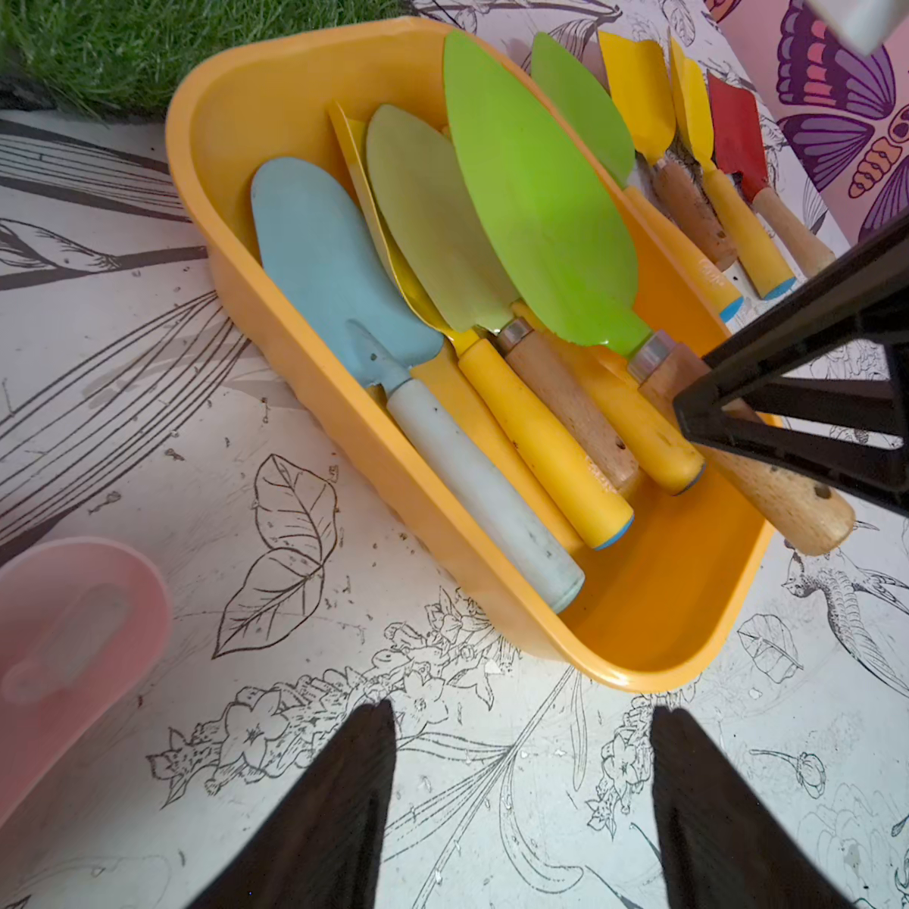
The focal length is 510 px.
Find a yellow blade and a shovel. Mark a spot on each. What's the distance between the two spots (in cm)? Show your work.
Yellow blade: at (633, 58), depth ≈ 37.6 cm
Shovel: at (734, 105), depth ≈ 44.1 cm
Difference across the image ≈ 10.1 cm
Depth difference = 44.1 − 37.6 = 6.5 cm
Distance = √(difference across the image² + depth difference²) = √(10.1² + 6.5²) = 12.0 cm
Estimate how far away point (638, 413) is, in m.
0.24
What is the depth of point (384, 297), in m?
0.21
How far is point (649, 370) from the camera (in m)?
0.17
